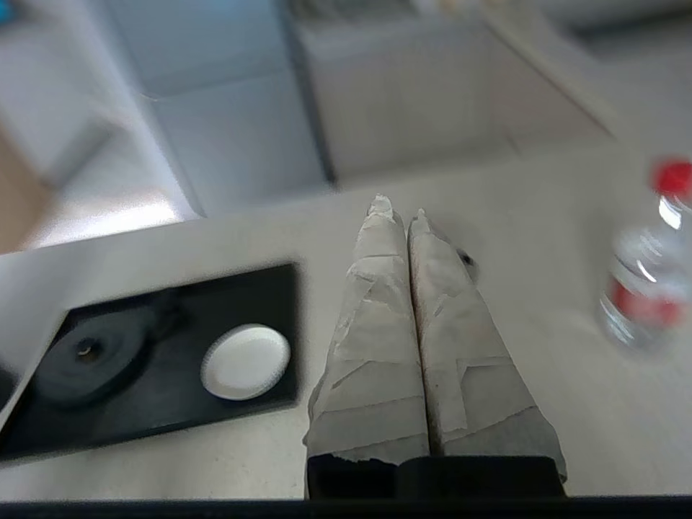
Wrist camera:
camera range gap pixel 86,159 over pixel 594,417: 2473 millimeters
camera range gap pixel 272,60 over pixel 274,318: 898 millimeters
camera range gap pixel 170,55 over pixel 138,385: 934 millimeters
